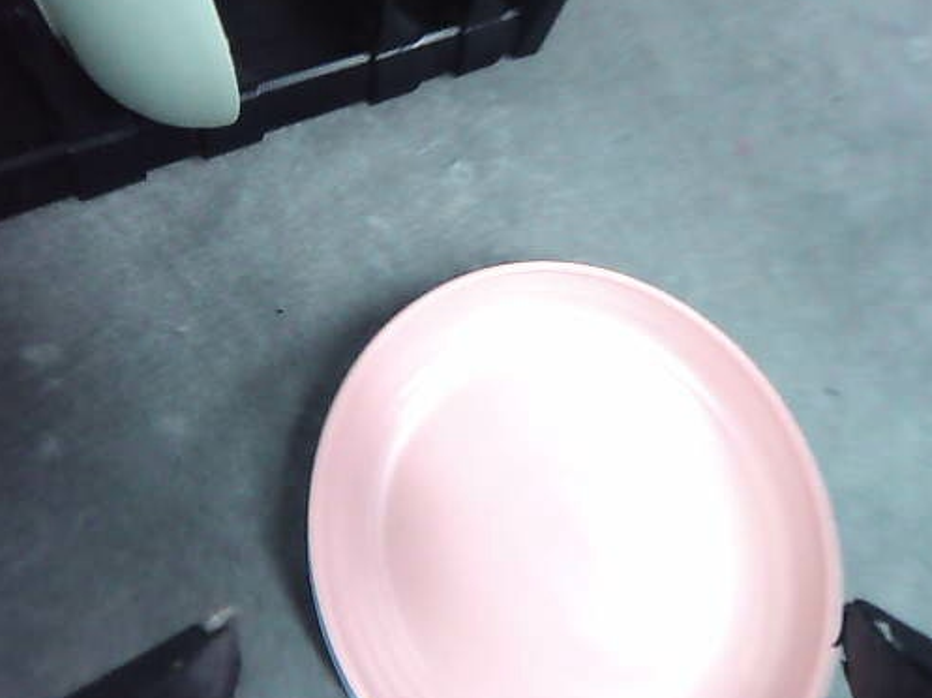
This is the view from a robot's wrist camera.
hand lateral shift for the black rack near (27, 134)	Left: 7in
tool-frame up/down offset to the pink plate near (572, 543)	Down: 3in
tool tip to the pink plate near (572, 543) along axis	7in
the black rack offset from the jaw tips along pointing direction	8in
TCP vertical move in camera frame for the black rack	Up
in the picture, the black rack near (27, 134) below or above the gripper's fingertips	Above
